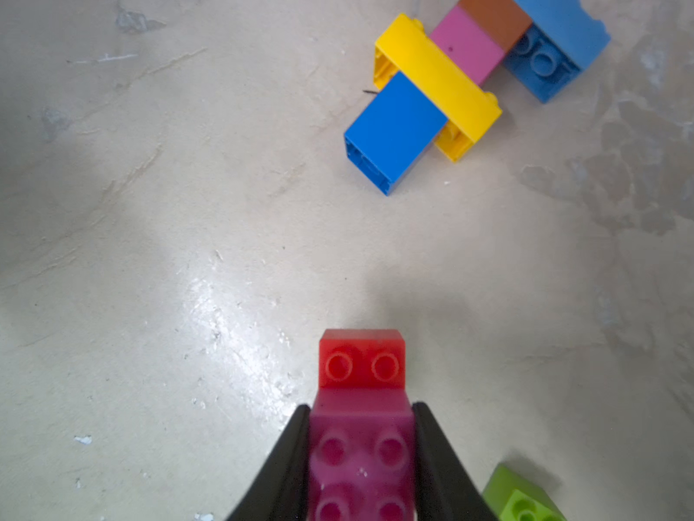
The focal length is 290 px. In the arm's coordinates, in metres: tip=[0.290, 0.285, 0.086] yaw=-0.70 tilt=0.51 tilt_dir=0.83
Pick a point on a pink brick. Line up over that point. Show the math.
Pink brick: pixel (459, 37)
Where the gripper would land: (364, 425)
Error right in the picture ≈ 0.043 m
Error up in the picture ≈ 0.147 m
Picture right, in the arm's axes = (cos(yaw), sin(yaw)) = (cos(-0.70), sin(-0.70)) = (0.765, -0.644)
Picture up, in the arm's axes = (-sin(yaw), cos(yaw)) = (0.644, 0.765)
Move = error right × picture right + error up × picture up = 0.043 × (0.765, -0.644) + 0.147 × (0.644, 0.765) = (0.128, 0.085) m
Goal = tip + move = (0.290, 0.285) + (0.128, 0.085) = (0.418, 0.370) m
Distance to move = √(0.128² + 0.085²) = 0.154 m
Lined up to begin with (within 0.02 m)? 0.154 ≥ 0.02, so no
